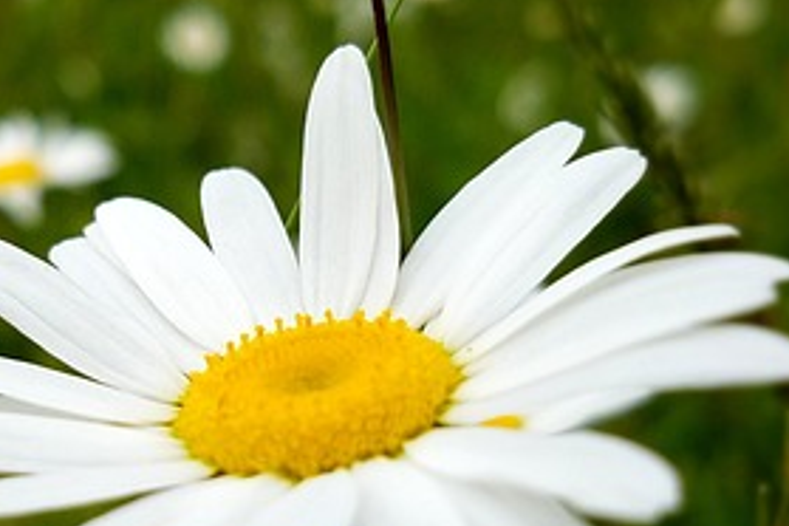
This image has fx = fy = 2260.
Next: overall length of the yellow disc florets at [315, 397].
about 15 mm
Where along the depth axis is the daisy flower at [323, 405], counting from the camera?
about 116 mm
